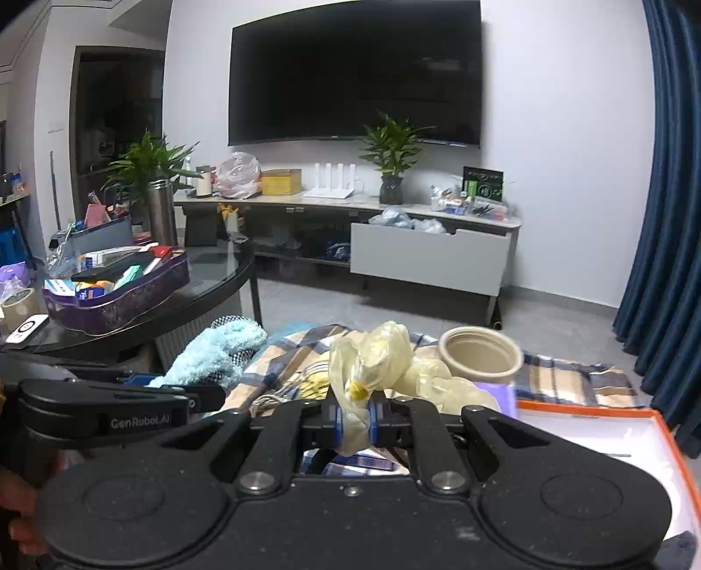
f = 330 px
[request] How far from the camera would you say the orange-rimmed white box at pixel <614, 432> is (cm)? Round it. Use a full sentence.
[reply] Along the camera's viewing axis, the orange-rimmed white box at pixel <614, 432> is 28 cm out.
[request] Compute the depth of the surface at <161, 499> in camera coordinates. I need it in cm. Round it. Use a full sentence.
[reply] The z-distance from the camera to the surface at <161, 499> is 4 cm.
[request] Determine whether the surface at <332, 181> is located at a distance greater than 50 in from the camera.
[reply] yes
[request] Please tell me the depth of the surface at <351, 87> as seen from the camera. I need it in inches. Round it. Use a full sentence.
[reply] From the lens, the surface at <351, 87> is about 54 in away.
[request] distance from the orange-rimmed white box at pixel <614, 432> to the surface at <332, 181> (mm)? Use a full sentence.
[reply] The distance separating the orange-rimmed white box at pixel <614, 432> and the surface at <332, 181> is roughly 1630 mm.
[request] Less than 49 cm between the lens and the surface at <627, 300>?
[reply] no
